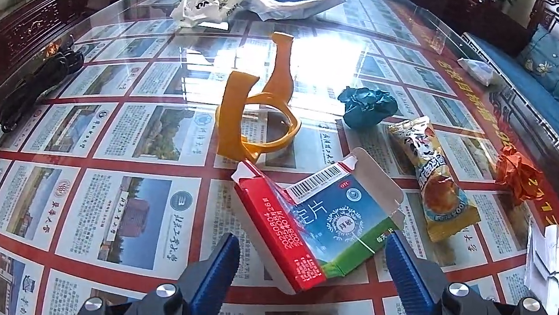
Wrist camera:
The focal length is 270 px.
1. Does the crumpled teal paper ball at (366, 105) fit in 3 cm of space side to side?
1: Yes
2: No
2
2. I want the one farther from the camera, the opened medicine box or the crumpled red paper ball at (519, 174).
1: the opened medicine box
2: the crumpled red paper ball
2
3. I'd like to know the distance between the crumpled red paper ball at (519, 174) and the crumpled teal paper ball at (366, 105).
1: 10.2 cm
2: 40.7 cm
3: 16.2 cm
4: 25.7 cm
3
4. In this picture, how far from the camera is the snack wrapper?
1: 34.6 cm
2: 9.3 cm
3: 18.0 cm
4: 66.8 cm
3
